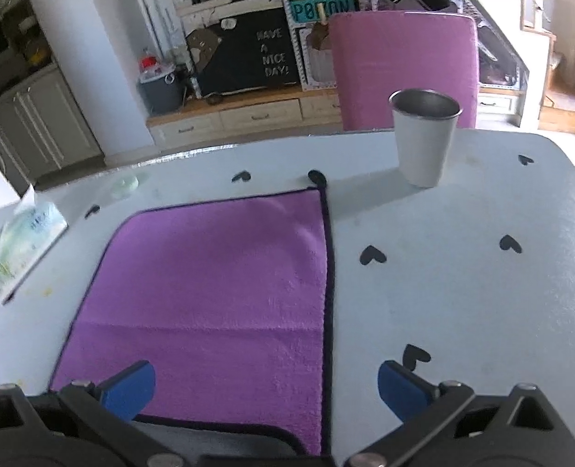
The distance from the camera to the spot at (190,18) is 1.68 metres.
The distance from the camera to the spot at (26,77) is 1.76 metres.
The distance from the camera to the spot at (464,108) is 1.61 metres.
